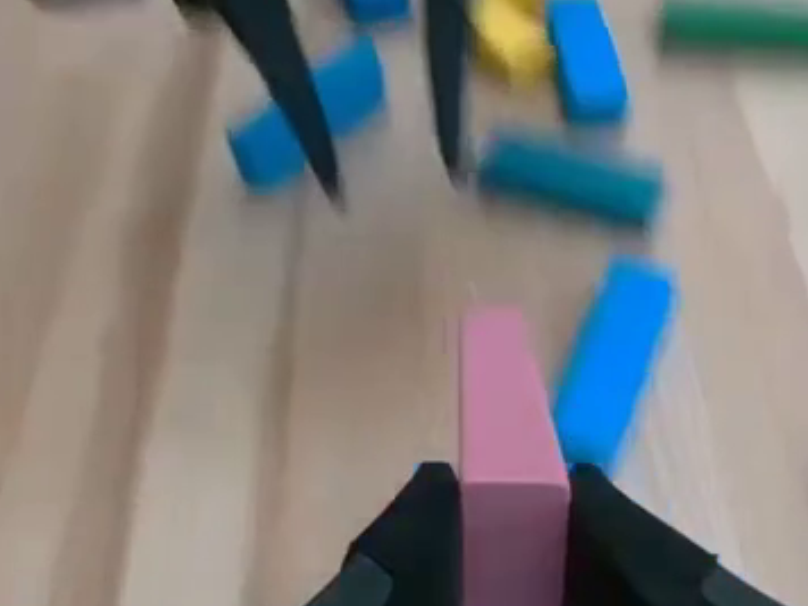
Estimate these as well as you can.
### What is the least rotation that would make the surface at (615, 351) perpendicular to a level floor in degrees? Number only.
90

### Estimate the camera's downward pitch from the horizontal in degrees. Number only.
54

